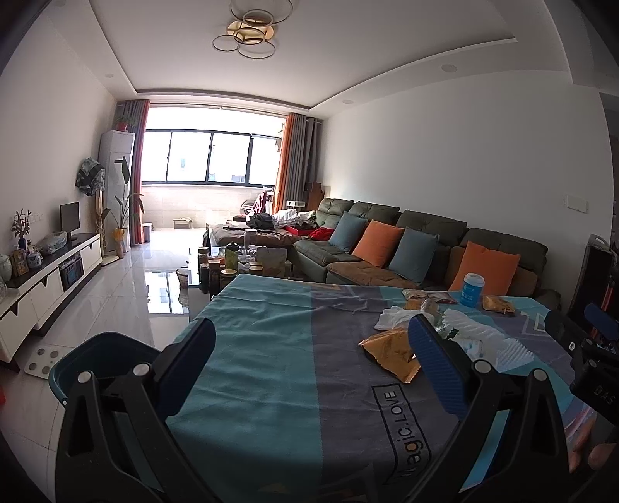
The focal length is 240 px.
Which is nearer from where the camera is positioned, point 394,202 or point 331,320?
point 331,320

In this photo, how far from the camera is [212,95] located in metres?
2.740

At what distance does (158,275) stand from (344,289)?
2.430 metres

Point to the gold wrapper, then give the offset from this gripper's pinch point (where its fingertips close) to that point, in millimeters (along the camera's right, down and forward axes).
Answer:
[391, 354], offset (106, 102, 148)

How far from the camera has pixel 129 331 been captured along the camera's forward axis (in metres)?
1.224

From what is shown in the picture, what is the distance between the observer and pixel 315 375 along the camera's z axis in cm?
25.3

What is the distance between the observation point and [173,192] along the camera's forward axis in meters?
4.130

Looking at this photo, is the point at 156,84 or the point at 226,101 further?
the point at 226,101

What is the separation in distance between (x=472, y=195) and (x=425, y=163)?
63.3 centimetres

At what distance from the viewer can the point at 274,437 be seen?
16.0 centimetres

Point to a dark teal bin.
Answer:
(104,360)

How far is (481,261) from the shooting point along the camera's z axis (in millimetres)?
1196

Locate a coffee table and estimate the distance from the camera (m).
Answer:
(199, 298), 1.110 m

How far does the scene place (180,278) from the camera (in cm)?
198.0

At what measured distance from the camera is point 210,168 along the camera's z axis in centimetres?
426.5

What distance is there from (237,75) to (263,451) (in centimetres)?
333.7

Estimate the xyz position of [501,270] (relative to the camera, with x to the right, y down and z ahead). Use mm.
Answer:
(1121, 116, 1065)

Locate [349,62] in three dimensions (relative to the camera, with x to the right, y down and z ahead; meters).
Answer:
(0.406, -1.986, 1.891)

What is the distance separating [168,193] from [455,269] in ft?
16.052

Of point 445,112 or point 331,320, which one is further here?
point 445,112

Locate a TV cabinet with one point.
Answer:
(42, 286)
